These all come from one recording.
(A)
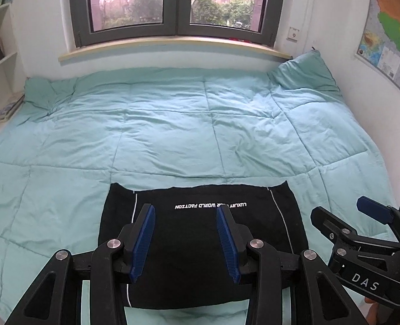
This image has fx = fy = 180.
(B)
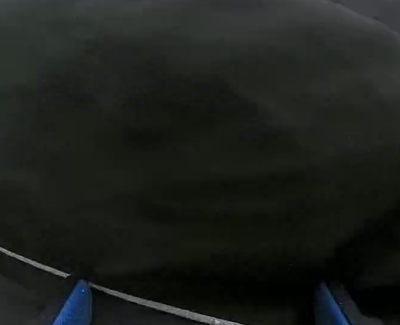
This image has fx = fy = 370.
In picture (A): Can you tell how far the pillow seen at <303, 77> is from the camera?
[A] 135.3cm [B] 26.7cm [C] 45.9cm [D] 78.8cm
D

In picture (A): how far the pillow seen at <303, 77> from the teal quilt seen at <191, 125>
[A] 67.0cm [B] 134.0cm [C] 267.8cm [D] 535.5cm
A

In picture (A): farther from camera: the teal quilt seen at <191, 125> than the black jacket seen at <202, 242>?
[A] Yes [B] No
A

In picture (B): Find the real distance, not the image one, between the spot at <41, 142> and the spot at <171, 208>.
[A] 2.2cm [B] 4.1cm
B

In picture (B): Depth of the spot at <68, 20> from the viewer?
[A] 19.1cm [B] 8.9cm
B

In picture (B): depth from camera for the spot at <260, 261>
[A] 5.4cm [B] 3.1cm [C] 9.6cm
C

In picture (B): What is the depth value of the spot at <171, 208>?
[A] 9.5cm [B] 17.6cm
A

